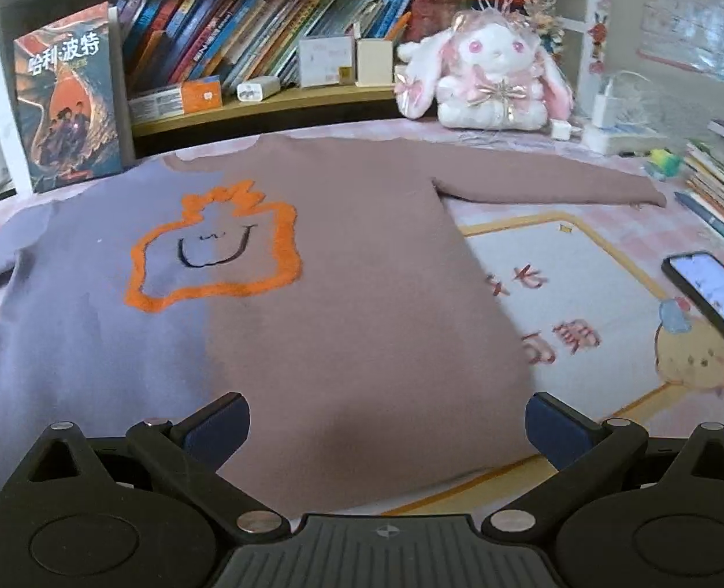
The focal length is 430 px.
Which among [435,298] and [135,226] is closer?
[435,298]

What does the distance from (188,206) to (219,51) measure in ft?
1.074

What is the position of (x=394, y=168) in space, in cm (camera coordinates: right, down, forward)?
(3.2, -12.5, 41.9)

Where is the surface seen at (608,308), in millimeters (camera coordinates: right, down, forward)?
(174, 11, 270)

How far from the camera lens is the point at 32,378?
0.223 m

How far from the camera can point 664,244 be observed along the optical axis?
33.4cm

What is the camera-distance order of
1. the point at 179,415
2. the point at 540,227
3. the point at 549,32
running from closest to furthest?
the point at 179,415
the point at 540,227
the point at 549,32

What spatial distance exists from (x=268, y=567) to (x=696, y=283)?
0.362m

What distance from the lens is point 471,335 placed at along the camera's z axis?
0.254m

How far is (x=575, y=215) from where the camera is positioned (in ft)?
1.221

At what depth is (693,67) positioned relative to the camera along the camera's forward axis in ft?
3.054

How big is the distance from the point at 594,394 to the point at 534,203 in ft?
0.749

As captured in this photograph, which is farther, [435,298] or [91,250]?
[91,250]

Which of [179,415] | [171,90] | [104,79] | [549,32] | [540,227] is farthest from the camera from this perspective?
[549,32]

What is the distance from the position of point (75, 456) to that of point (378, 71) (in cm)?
64.1

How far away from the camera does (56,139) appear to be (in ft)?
1.461

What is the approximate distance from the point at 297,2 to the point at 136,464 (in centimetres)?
65.6

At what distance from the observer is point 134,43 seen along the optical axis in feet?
1.615

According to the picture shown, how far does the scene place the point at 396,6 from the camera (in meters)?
0.565

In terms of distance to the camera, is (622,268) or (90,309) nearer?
(90,309)

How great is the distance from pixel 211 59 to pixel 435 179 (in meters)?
0.414

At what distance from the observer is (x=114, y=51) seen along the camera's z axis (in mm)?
425

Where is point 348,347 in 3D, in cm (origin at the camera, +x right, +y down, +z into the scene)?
(-0.8, 3.0, 24.5)
